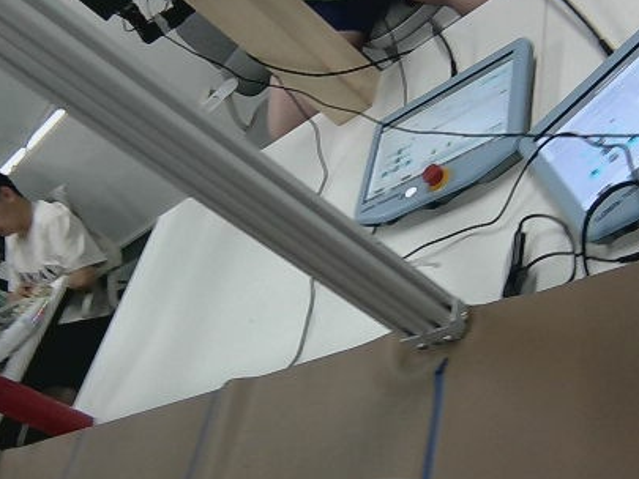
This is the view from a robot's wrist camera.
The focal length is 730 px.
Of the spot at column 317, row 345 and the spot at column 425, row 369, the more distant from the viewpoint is the spot at column 317, row 345.
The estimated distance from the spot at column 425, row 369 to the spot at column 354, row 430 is 99 millimetres.
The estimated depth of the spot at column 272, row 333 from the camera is 1158 millimetres.
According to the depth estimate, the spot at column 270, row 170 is 550 millimetres from the camera.
